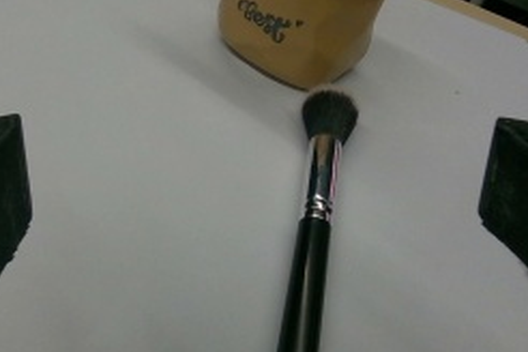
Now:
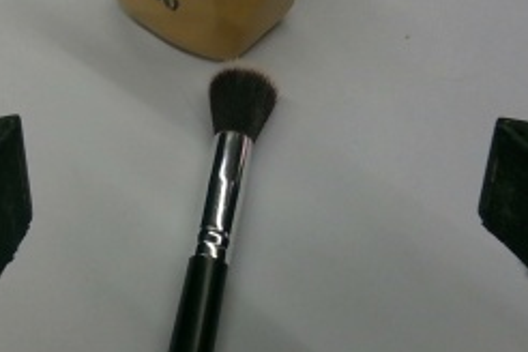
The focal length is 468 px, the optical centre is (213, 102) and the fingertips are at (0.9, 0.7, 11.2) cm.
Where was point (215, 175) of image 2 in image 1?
[316, 164]
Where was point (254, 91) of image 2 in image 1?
[343, 107]
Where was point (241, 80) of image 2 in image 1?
[333, 98]
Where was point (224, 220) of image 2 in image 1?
[325, 194]
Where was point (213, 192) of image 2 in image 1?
[316, 174]
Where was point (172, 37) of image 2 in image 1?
[270, 67]
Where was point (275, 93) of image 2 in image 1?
[357, 115]
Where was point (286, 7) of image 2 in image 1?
[360, 56]
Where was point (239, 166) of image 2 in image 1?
[333, 160]
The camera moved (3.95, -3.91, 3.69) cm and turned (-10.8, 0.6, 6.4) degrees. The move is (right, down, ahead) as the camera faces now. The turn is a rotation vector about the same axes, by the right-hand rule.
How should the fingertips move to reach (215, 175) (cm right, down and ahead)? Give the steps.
Match in image 1: (316, 164)
Lens distortion: small
Without the rotation = (316, 164) rotated by (10.8, -0.6, -6.4) degrees = (312, 64)
Shift in y = 64 - 175 = -111 px
Pixels from centre = 64 - 102 = -38 px
Depth = (focal length * move down - pixels from centre * move ahead) / shift = (468 * (-3.91) - (-38) * 3.69) / (-111) = (-1829.88 - (-140.22)) / (-111) = -1689.66 / (-111) = 15.2 cm
Right of the camera = (x - centre x) * depth / focal length = (215 - 213) * 15.2 / 468 = 0.1 cm
Down from the camera = (y - centre y) * depth / focal length = (175 - 102) * 15.2 / 468 = 2.4 cm
From the fingertips = (right, down, depth) - fingertips = (0.1, 2.4, 15.2) - (0.9, 0.7, 11.2) = (-0.8, 1.7, 4.0) cm
Is that point where the fingertips would close? no
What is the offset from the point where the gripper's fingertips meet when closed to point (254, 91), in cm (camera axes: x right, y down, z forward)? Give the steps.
Match in image 1: (343, 107)
Lens distortion: small
Without the rotation = (343, 107) rotated by (10.8, -0.6, -6.4) degrees = (335, 4)
Shift in y = 4 - 91 = -87 px
Pixels from centre = 4 - 102 = -98 px
Depth = (focal length * move down - pixels from centre * move ahead) / shift = (468 * (-3.91) - (-98) * 3.69) / (-87) = (-1829.88 - (-361.62)) / (-87) = -1468.26 / (-87) = 16.9 cm
Right of the camera = (x - centre x) * depth / focal length = (254 - 213) * 16.9 / 468 = 1.5 cm
Down from the camera = (y - centre y) * depth / focal length = (91 - 102) * 16.9 / 468 = -0.4 cm
From the fingertips = (right, down, depth) - fingertips = (1.5, -0.4, 16.9) - (0.9, 0.7, 11.2) = (0.6, -1.1, 5.7) cm
Is that point where the fingertips would close? no
